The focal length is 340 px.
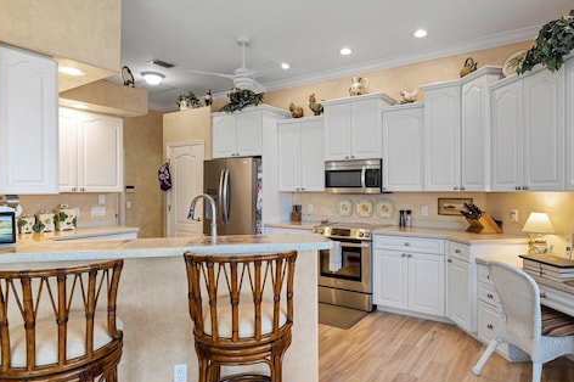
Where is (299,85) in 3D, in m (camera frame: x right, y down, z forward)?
(0.22, -1.59, 5.14)

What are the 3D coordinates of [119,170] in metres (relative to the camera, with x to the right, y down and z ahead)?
(-2.03, -0.25, 4.44)

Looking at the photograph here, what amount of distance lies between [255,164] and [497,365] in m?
3.53

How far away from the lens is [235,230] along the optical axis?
4.81 m

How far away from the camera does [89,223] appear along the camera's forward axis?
445cm

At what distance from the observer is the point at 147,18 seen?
3414 millimetres

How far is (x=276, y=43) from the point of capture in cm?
387

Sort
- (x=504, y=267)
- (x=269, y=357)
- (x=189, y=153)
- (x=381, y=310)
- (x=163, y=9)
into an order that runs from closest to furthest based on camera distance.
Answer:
1. (x=269, y=357)
2. (x=504, y=267)
3. (x=163, y=9)
4. (x=381, y=310)
5. (x=189, y=153)

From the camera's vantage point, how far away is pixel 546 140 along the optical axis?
8.29ft

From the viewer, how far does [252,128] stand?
486 centimetres

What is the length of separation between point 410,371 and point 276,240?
5.16 feet

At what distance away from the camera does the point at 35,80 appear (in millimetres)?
2429

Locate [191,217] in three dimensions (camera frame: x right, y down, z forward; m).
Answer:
(-0.59, 0.17, 2.21)

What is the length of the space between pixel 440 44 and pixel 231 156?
310cm

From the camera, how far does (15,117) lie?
236 centimetres

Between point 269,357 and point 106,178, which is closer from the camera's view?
point 269,357

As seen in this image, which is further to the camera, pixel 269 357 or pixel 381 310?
pixel 381 310

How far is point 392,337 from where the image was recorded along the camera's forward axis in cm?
319

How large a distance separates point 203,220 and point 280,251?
329 centimetres

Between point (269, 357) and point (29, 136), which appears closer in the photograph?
point (269, 357)

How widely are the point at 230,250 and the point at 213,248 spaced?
92mm

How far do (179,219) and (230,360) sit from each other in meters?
4.04

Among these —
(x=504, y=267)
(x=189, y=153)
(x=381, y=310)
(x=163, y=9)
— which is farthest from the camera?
(x=189, y=153)
